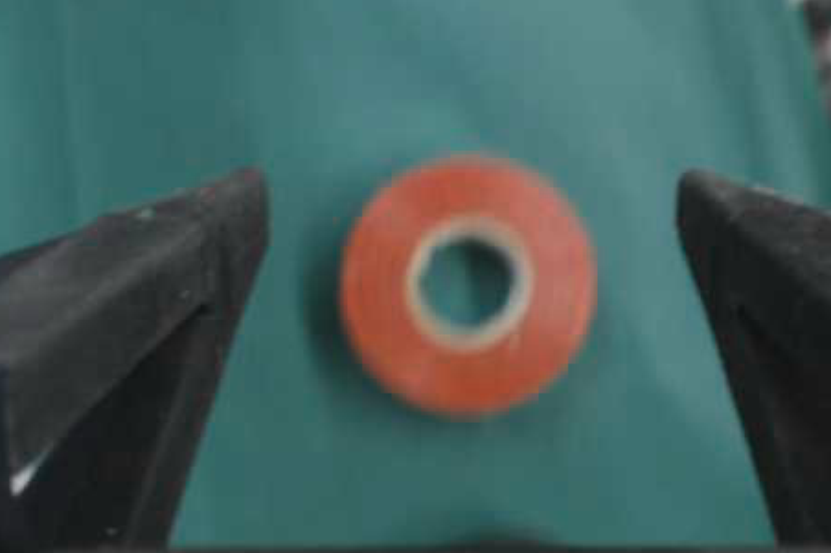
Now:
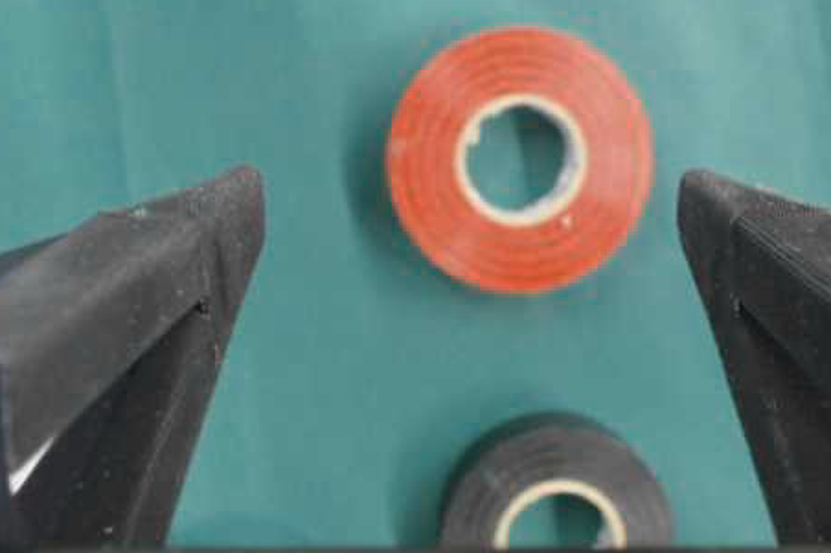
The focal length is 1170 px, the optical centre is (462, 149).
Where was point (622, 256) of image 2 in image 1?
[568, 378]
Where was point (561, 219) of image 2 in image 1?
[509, 339]
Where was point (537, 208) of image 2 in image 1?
[486, 328]
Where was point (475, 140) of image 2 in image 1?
[426, 264]
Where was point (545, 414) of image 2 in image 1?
[500, 537]
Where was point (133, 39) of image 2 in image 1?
[101, 181]
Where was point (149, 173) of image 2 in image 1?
hidden
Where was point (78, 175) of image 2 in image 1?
hidden
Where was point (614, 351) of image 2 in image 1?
[565, 473]
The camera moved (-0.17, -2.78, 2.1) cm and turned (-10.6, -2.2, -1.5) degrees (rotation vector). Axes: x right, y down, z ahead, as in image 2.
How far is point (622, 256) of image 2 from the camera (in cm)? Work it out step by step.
In image 1: (568, 378)
Lens distortion: small
With the camera's turn undone = (568, 378) rotated by (10.6, 2.2, 1.5) degrees = (608, 162)
Disparity in y = 162 - 256 = -94 px
Pixels from centre = 162 - 149 = 13 px
Depth = (focal length * move down - pixels from centre * move ahead) / disparity = (1170 * (-2.78) - 13 * 2.1) / (-94) = (-3252.6 - 27.3) / (-94) = -3279.9 / (-94) = 34.9 cm
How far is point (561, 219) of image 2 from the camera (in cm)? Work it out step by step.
In image 1: (509, 339)
Lens distortion: small
With the camera's turn undone = (509, 339) rotated by (10.6, 2.2, 1.5) degrees = (551, 123)
Disparity in y = 123 - 219 = -96 px
Pixels from centre = 123 - 149 = -26 px
Depth = (focal length * move down - pixels from centre * move ahead) / disparity = (1170 * (-2.78) - (-26) * 2.1) / (-96) = (-3252.6 - (-54.6)) / (-96) = -3198 / (-96) = 33.3 cm
